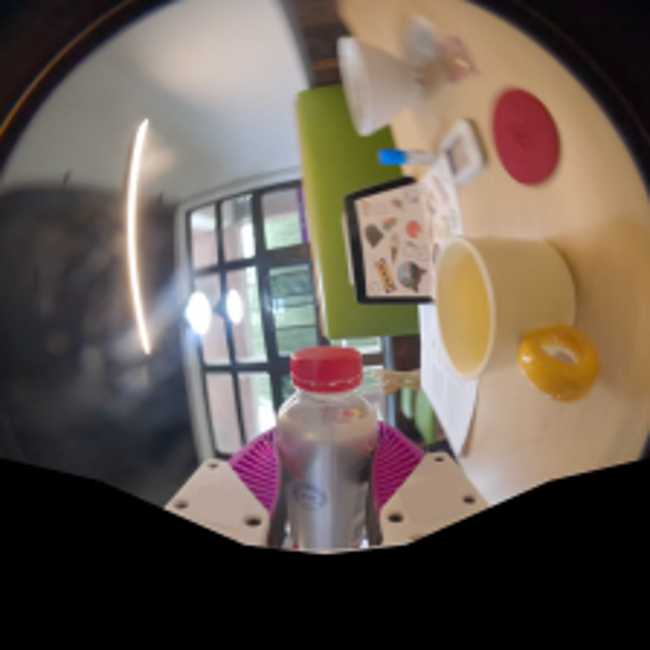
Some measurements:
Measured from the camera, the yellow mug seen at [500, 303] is 0.1 m away.
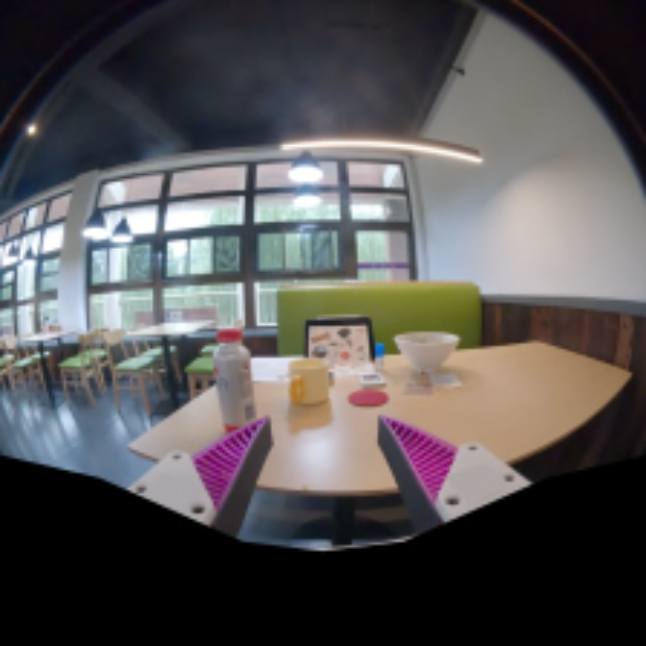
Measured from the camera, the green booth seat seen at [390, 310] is 1.4 m away.
